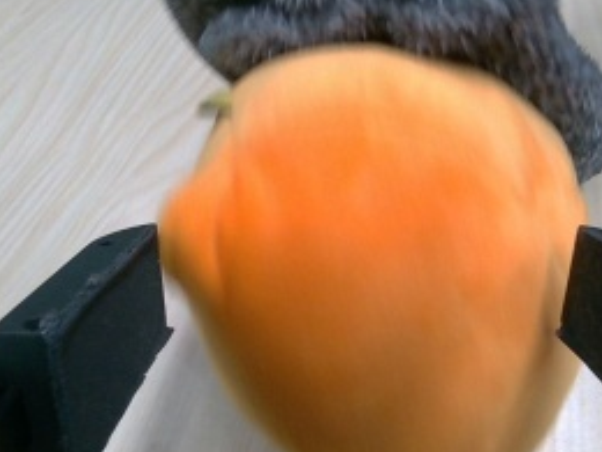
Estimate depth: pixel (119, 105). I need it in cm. 30 cm from the camera.
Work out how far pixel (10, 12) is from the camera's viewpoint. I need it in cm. It's about 39 cm away.
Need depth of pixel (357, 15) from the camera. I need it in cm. Around 12 cm.
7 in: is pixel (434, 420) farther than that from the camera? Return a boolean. false
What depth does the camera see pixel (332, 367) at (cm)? 11 cm.
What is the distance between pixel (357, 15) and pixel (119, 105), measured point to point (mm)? They're about 221 mm apart.
